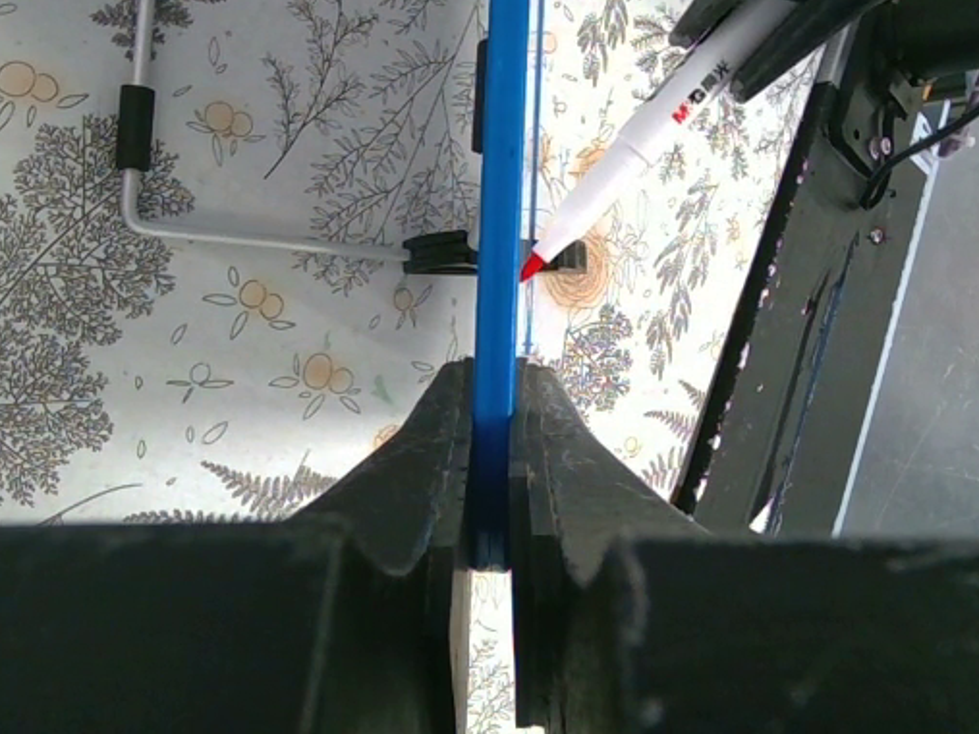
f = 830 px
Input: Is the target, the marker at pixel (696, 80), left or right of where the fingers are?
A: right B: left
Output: A
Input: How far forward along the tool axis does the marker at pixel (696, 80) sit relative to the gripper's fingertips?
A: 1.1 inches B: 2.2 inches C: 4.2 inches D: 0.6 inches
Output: B
